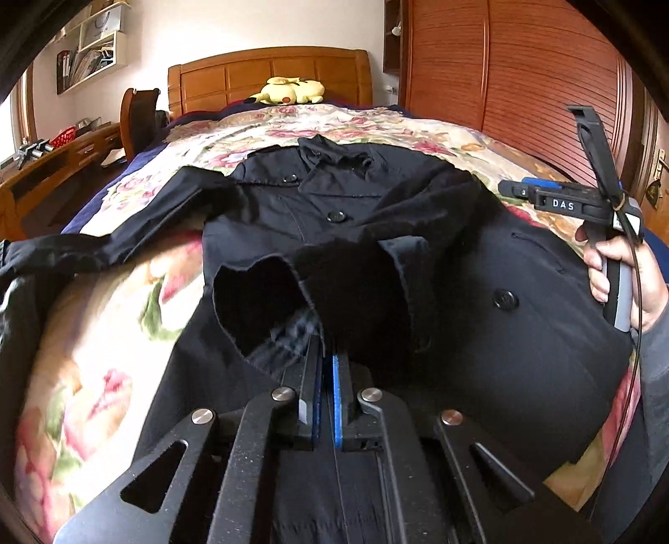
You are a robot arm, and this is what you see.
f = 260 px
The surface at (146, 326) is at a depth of 0.177 meters.
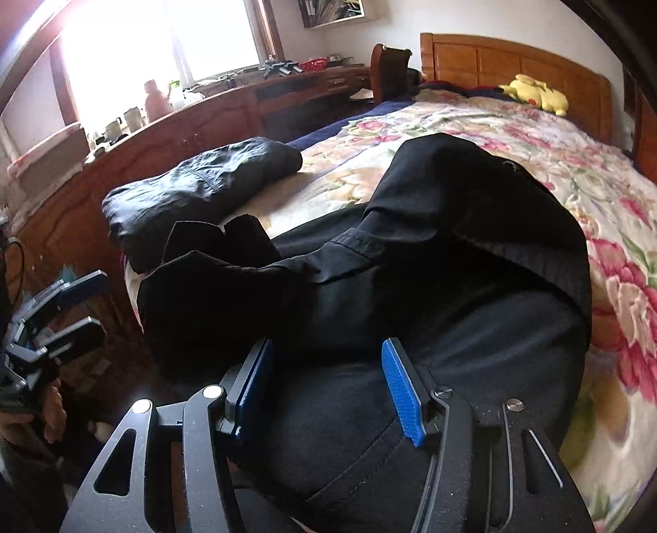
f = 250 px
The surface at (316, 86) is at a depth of 1.258 meters.
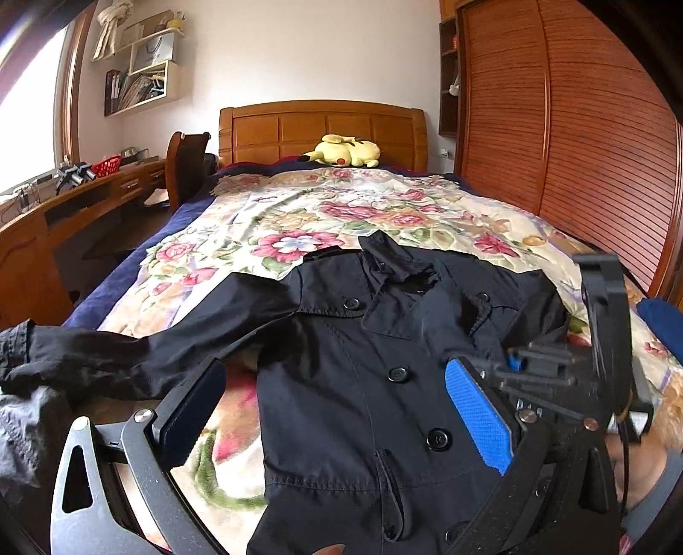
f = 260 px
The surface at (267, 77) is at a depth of 1.300 meters.
